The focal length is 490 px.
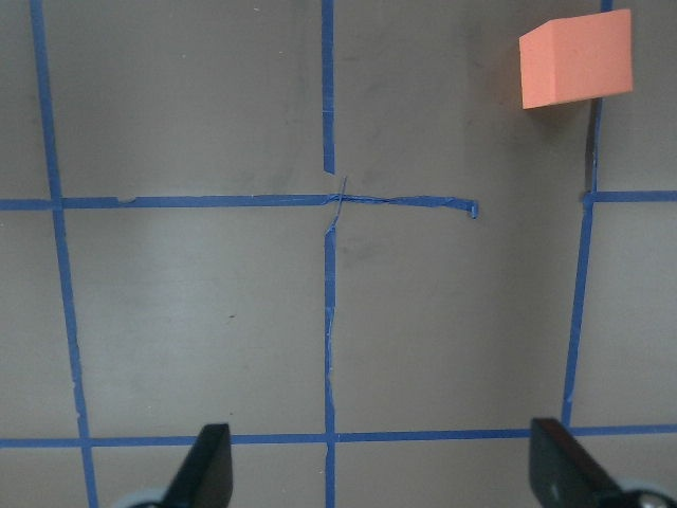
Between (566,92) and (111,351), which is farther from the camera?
(111,351)

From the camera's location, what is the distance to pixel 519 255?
46.0 cm

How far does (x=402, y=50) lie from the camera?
419 mm

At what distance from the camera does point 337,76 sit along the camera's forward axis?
1.386 ft

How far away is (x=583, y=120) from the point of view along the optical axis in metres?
0.435

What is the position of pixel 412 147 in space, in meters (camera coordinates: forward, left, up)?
(0.437, -0.064, 0.096)

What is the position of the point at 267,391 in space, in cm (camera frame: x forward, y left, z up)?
(48.3, 7.1, -13.3)

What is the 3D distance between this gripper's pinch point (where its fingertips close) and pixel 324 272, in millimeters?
303

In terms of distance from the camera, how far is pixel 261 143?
43.3 centimetres

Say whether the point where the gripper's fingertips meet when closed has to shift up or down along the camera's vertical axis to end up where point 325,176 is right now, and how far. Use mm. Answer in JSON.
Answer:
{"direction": "up", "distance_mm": 129}

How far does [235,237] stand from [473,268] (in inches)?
8.79

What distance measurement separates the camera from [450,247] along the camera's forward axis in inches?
17.98

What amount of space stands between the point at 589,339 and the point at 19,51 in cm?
57.8

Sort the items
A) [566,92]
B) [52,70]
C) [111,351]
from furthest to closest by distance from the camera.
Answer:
[111,351], [52,70], [566,92]

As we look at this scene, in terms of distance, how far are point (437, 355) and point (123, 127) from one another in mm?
356

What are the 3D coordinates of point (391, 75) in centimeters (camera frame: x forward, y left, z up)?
(42.3, -4.5, 15.5)

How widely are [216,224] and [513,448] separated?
14.66 inches

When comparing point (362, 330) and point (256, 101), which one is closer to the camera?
point (256, 101)

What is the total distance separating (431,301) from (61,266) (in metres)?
0.345

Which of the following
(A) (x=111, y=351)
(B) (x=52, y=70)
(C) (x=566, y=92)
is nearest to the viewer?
(C) (x=566, y=92)

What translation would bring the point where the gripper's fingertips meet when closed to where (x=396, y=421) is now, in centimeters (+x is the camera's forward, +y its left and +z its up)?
(33.3, -4.4, -10.9)

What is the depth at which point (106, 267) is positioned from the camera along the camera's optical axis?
45.3cm

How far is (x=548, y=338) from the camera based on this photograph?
479mm

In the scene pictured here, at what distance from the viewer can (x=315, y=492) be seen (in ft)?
1.670

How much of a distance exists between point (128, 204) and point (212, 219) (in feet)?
0.247

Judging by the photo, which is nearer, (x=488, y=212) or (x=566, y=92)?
(x=566, y=92)

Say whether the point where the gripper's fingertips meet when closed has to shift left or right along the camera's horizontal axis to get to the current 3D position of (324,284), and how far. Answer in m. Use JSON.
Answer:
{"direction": "left", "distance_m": 0.027}
